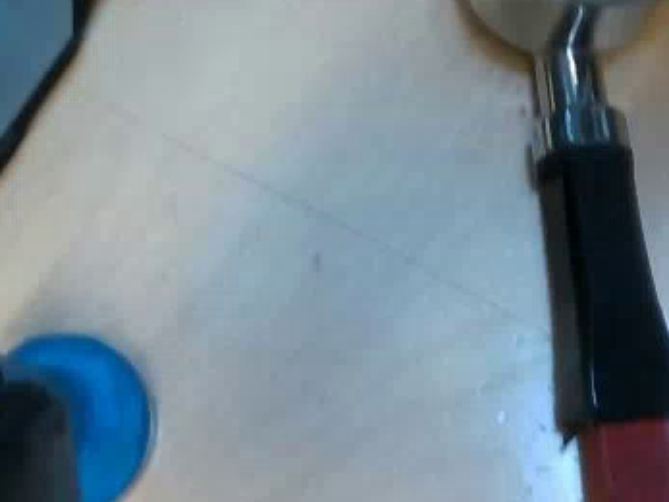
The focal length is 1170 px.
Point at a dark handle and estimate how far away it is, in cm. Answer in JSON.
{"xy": [617, 365], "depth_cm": 28.9}
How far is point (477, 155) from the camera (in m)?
0.34
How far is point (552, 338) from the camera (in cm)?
31.6
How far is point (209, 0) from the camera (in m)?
0.36
